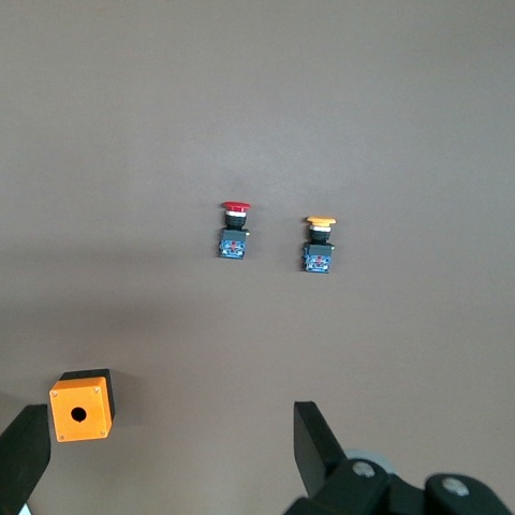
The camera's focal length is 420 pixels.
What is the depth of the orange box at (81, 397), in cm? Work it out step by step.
True size ≈ 9.7 cm
Edge pixels: (78, 371), (86, 439)
Size in the image = sqrt((86 - 78)^2 + (439 - 371)^2) = 68 px
Depth = focal length * true size / size in the image = 420 * 9.7 / 68 = 59.9 cm
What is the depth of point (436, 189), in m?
0.590
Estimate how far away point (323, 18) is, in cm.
55.7
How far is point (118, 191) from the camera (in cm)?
59.2
